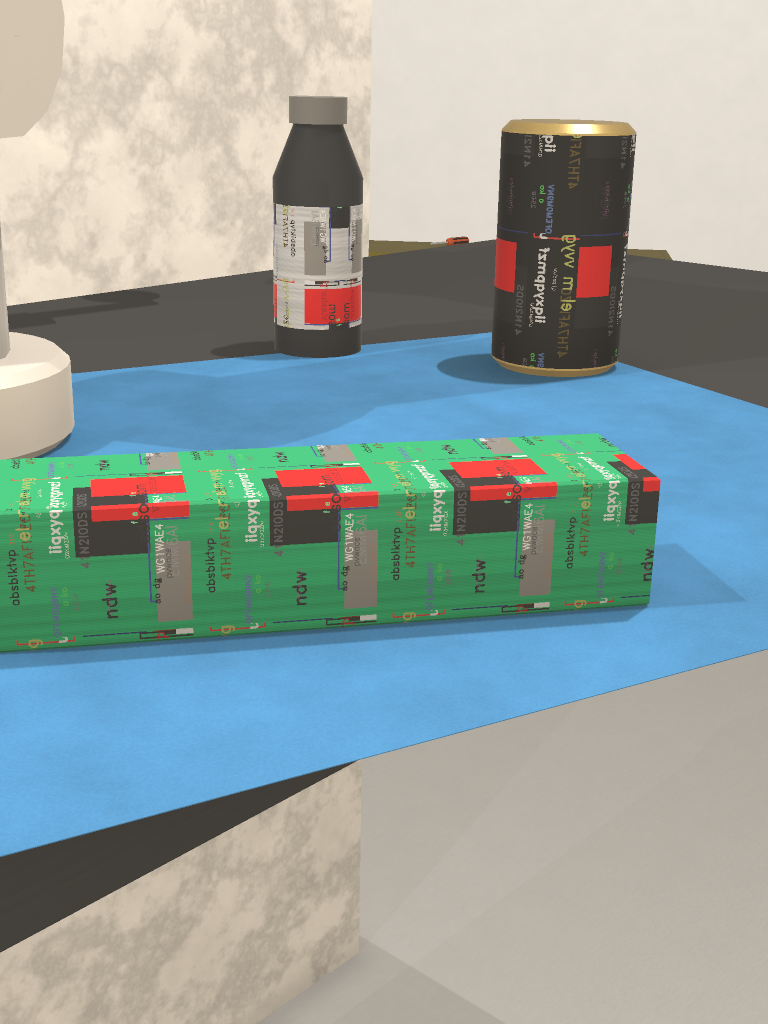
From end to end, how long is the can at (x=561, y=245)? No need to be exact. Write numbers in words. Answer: Twelve centimetres.
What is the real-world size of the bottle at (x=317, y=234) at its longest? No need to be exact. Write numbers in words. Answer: Thirteen centimetres.
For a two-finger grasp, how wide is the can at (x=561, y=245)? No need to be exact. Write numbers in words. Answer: Six centimetres.
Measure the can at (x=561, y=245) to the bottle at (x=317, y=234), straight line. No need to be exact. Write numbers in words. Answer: Thirteen centimetres.
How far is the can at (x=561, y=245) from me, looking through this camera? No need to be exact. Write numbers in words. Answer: Sixty-two centimetres.
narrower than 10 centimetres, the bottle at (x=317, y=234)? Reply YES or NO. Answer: YES.
